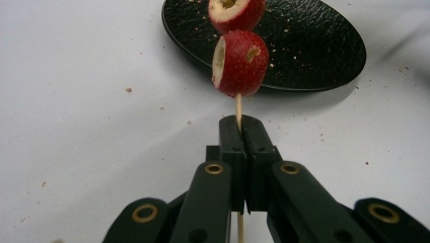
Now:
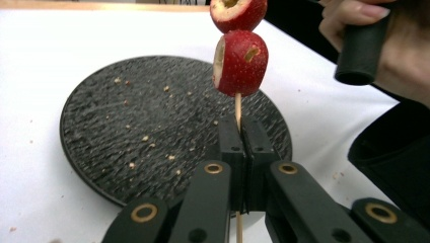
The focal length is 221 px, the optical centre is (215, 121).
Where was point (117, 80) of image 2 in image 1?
[190, 0]
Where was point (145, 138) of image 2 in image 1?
hidden
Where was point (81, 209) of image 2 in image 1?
[202, 96]
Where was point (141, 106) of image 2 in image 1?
hidden
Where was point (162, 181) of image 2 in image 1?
hidden
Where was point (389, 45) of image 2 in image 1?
out of view
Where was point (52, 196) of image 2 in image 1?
[176, 89]
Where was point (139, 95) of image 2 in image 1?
hidden
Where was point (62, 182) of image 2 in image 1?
[179, 80]
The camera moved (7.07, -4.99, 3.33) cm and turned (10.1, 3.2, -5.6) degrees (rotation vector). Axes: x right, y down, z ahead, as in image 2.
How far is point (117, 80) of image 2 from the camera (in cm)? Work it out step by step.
Match in image 1: (190, 0)
Lens distortion: small
Without the rotation = (190, 0) rotated by (-10.1, -3.2, 5.6) degrees = (189, 44)
Parallax in x = 189 − 117 = 72 px
Pixels from centre = 189 − 215 = -26 px
Depth = (focal length × move right − pixels from centre × move ahead) ÷ parallax = (221 × 7.07 − (-26) × 3.33) ÷ 72 = (1562.47 − (-86.58)) ÷ 72 = 1649.05 ÷ 72 = 22.9 cm
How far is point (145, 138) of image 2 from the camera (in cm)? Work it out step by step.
Match in image 1: hidden, so can't triangulate
Depth ≈ 19.2 cm
